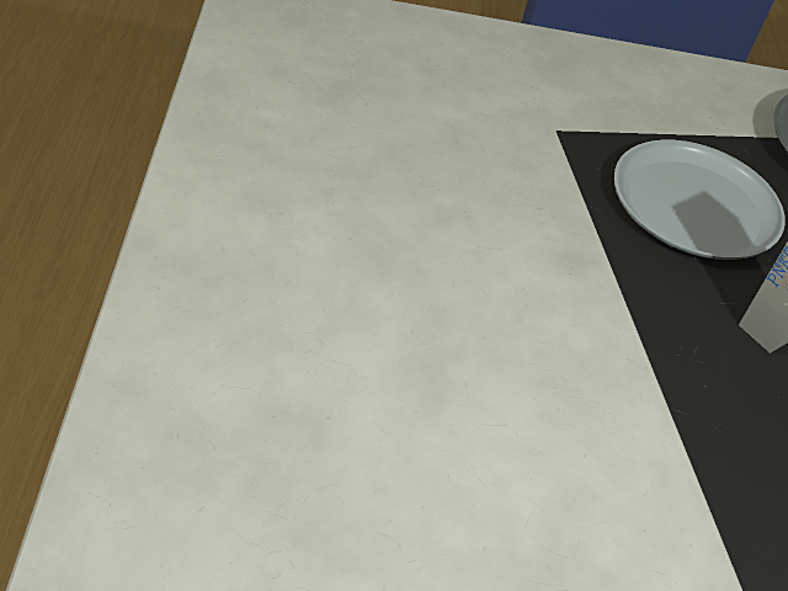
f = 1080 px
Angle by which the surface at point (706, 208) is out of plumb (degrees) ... 90
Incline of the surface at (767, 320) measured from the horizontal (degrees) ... 90
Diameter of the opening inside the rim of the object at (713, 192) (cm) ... 14.1
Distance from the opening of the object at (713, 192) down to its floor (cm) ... 1.1
